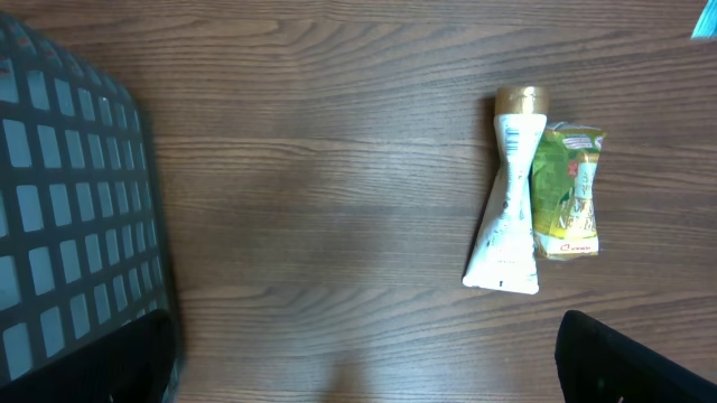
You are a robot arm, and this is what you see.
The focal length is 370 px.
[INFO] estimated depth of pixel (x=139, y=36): 38.2 centimetres
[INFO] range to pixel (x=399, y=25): 38.2 centimetres
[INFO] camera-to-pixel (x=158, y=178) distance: 39.3 centimetres
